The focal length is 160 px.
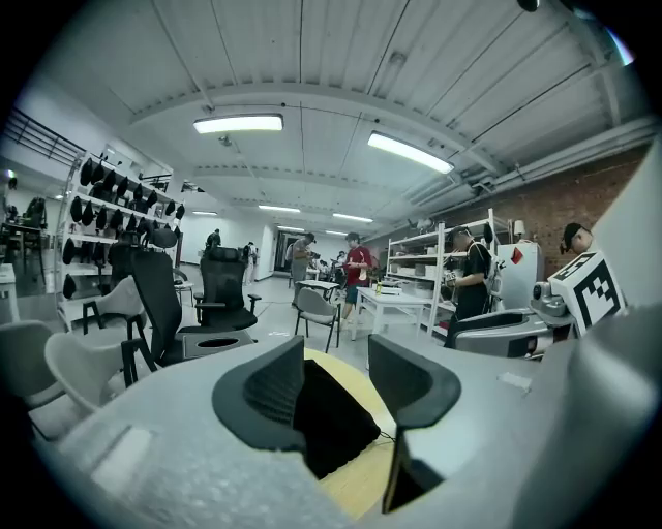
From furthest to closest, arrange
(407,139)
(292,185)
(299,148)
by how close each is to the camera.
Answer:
1. (292,185)
2. (299,148)
3. (407,139)

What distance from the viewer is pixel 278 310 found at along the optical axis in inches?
116.78

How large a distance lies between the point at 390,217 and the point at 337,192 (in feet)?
6.848

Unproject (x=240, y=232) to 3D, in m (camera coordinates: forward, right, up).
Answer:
(4.460, -2.925, 0.862)

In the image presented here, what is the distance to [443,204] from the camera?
117.34 inches

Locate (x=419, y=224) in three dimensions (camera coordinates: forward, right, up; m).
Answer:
(3.101, 1.858, 0.774)

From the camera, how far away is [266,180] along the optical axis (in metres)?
3.285

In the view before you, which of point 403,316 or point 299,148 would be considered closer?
point 403,316

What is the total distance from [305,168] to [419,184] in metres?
2.313

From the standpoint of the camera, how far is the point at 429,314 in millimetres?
2627

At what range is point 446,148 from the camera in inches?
64.78

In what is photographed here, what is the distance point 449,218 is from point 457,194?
2.089ft

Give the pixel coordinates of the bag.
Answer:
(326,418)

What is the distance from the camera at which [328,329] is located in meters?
2.423

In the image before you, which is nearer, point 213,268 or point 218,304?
point 218,304

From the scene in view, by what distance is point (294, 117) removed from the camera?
1.571m

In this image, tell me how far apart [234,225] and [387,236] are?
5037 mm

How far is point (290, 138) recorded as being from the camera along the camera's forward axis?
6.554ft
